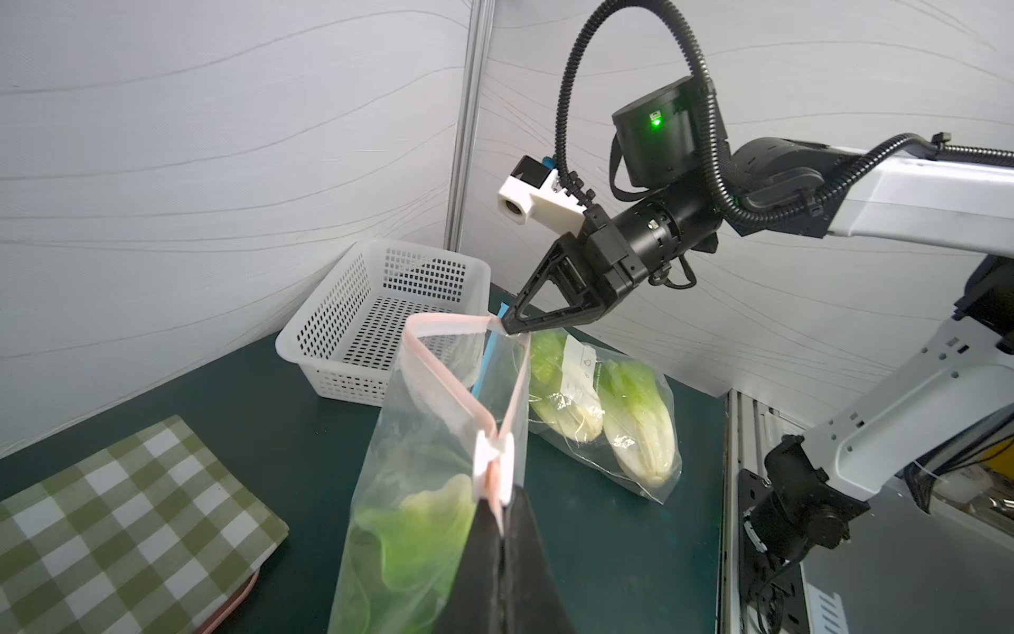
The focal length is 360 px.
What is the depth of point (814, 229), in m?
0.255
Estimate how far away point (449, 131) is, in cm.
80.6
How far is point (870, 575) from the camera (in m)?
0.470
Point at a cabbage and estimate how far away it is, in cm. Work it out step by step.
Pixel: (635, 423)
Edge pixels: (605, 433), (669, 412)
Span in the image = √((669 − 605)² + (433 − 412)²) = 67 px
Real span ≈ 9.7 cm
Distance from the camera = focal length × real span ÷ span in the image = 360 × 9.7 ÷ 67 = 52.1 cm
